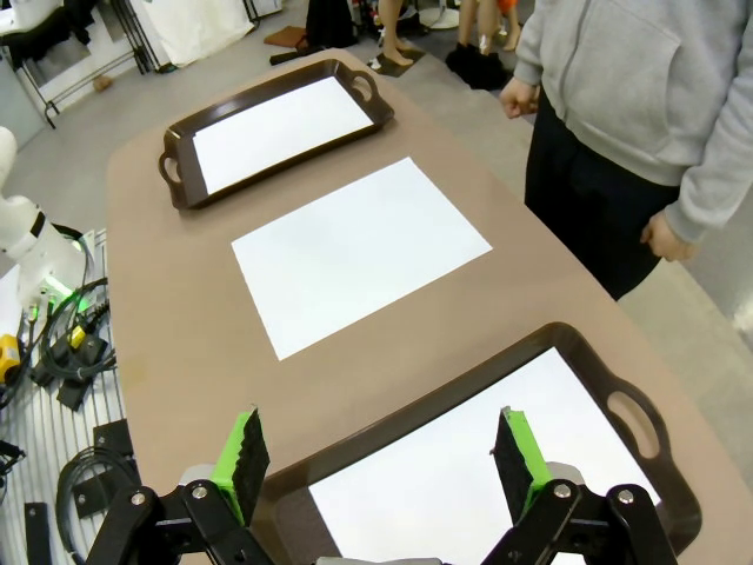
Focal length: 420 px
Quick one: depth of the brown tray at x=190, y=193? Maybe 64.7 cm.
Okay, and how long is the white sheet at x=372, y=241? Roughly 29.4 cm at its longest.
Guess how far the white sheet at x=372, y=241 is from the lens. It's 54.8 cm away.
Compute the norm of the vector from the brown tray at x=190, y=193 to the white sheet at x=372, y=241. About 33.8 cm, straight-line.
